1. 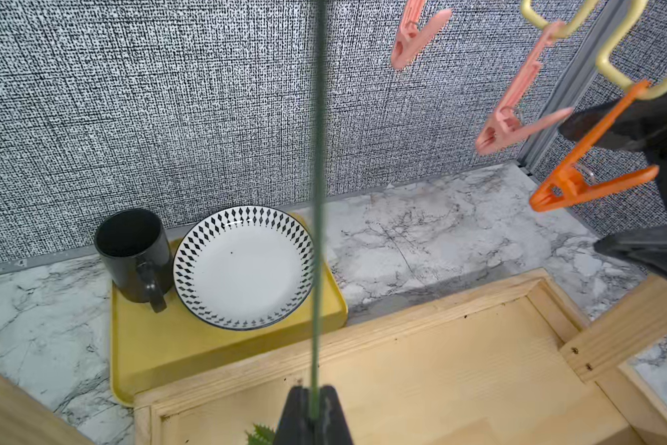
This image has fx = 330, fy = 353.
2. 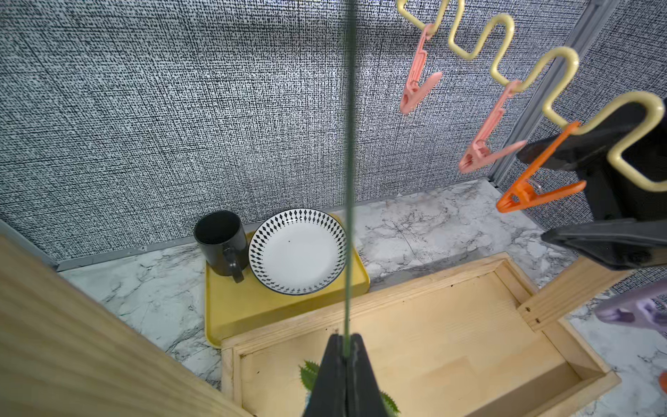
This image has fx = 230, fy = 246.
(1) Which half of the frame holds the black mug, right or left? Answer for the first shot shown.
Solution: left
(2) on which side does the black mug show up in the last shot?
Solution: left
